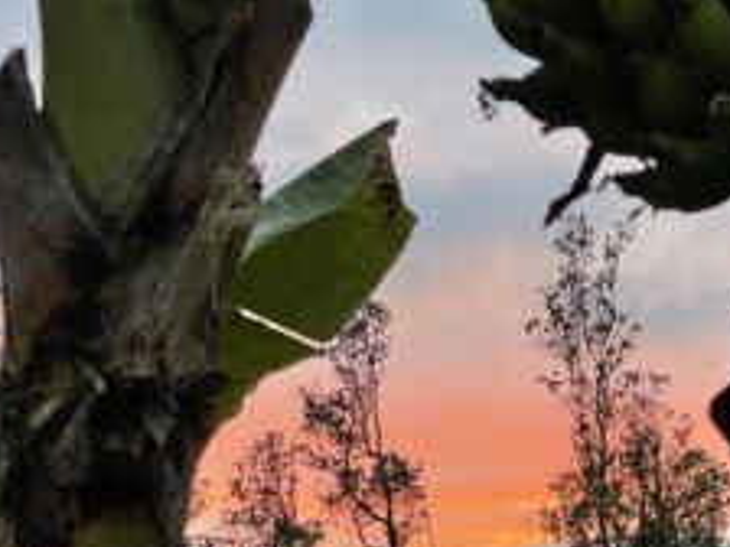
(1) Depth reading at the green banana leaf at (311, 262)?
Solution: 2.42 m
